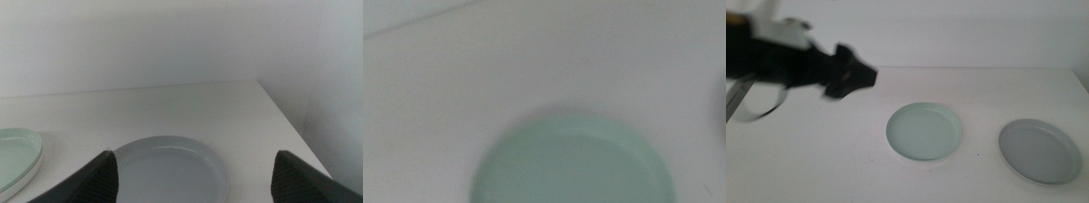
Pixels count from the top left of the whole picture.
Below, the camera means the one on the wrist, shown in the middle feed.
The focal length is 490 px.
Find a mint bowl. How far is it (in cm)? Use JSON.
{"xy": [572, 202], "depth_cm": 47.9}
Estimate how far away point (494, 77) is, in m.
0.556
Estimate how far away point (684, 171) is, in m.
0.521
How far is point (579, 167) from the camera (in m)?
0.506
